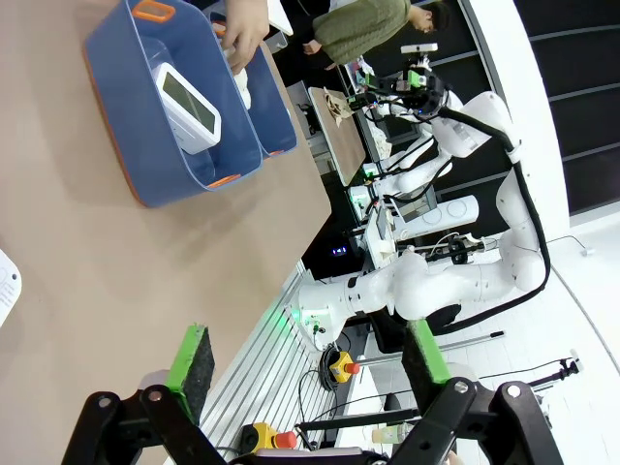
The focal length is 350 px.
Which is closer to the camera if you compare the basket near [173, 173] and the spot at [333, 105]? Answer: the basket near [173, 173]
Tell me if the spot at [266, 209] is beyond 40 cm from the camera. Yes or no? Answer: yes
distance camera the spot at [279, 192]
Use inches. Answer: 30.7 in or so.
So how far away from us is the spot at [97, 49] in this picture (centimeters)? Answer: Roughly 32.1 cm.
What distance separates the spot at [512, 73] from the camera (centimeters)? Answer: About 281.6 cm from the camera.
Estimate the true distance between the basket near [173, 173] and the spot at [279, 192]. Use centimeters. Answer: They're about 43.8 cm apart.
